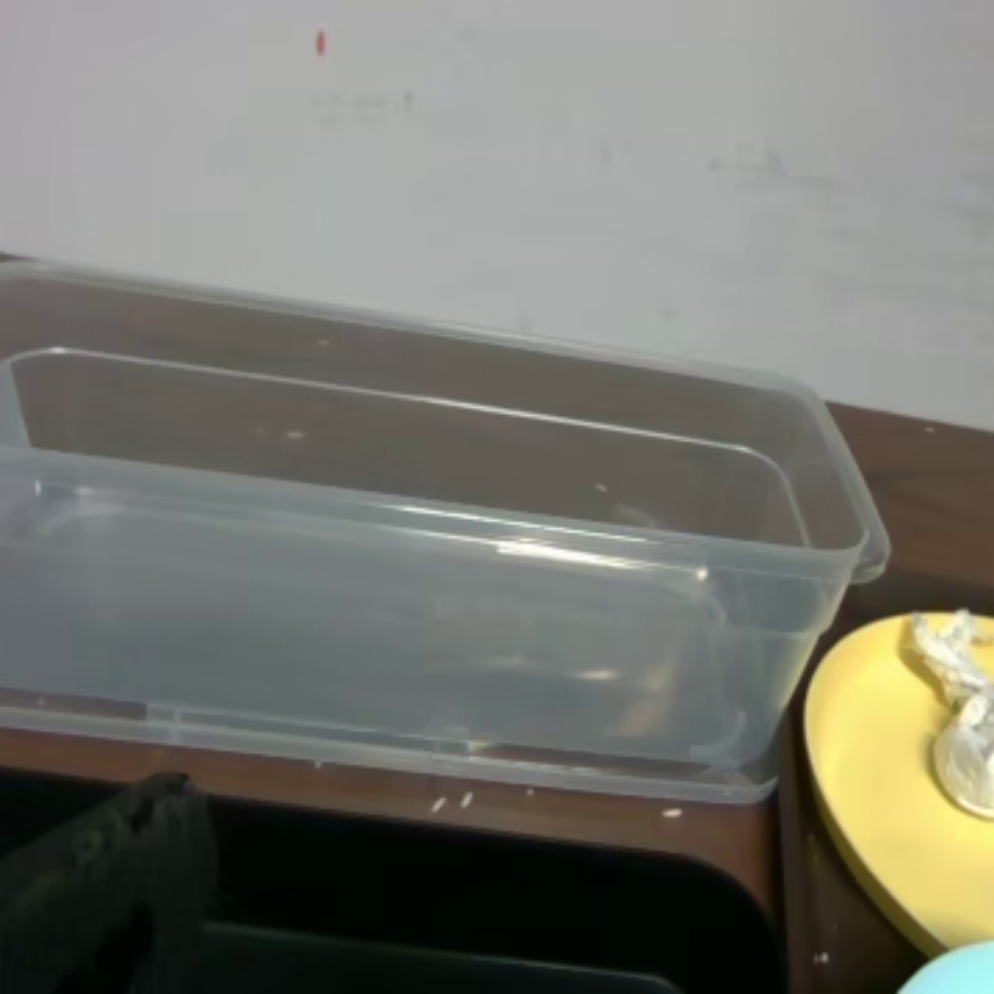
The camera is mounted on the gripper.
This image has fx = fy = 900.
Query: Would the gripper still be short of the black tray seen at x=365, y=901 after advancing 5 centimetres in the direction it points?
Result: yes
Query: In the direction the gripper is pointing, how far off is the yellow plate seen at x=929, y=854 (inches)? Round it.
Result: 6 inches
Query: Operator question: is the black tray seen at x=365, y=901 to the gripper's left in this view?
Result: yes
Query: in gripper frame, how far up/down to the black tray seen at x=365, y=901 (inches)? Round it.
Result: down 5 inches
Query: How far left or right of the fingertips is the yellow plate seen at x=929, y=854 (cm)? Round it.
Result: right 11 centimetres
